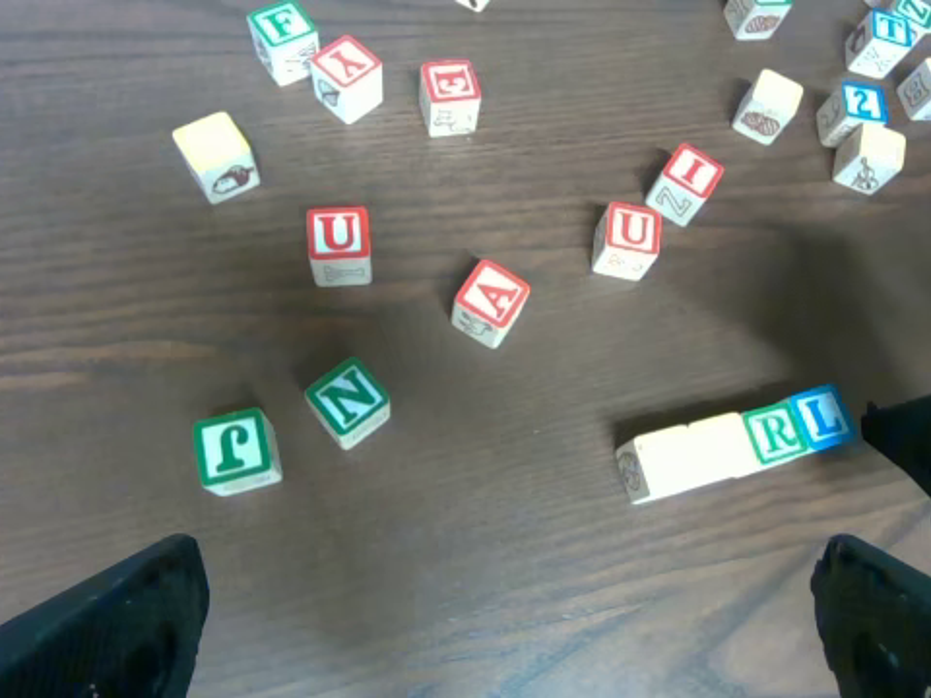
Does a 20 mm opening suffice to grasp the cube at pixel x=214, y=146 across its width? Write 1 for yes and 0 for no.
0
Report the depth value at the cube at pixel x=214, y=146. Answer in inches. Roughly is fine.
13
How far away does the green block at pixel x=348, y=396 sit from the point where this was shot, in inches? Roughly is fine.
11
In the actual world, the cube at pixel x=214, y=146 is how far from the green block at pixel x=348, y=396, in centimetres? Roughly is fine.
15
